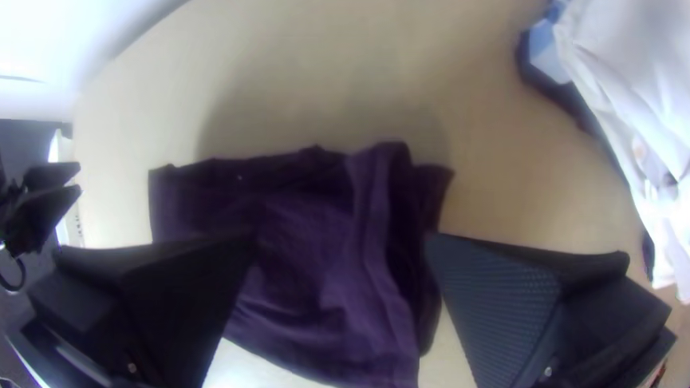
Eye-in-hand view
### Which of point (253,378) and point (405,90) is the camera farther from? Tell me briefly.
Measured from the camera, the farther of point (253,378) and point (405,90) is point (253,378).

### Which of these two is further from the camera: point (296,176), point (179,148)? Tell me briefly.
Looking at point (296,176) and point (179,148), the one further back is point (179,148).

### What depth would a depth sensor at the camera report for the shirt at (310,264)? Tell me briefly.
The z-distance from the camera to the shirt at (310,264) is 8.0 inches.

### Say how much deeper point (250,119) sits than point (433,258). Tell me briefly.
The additional distance from the camera to point (250,119), beyond point (433,258), is 6.0 inches.

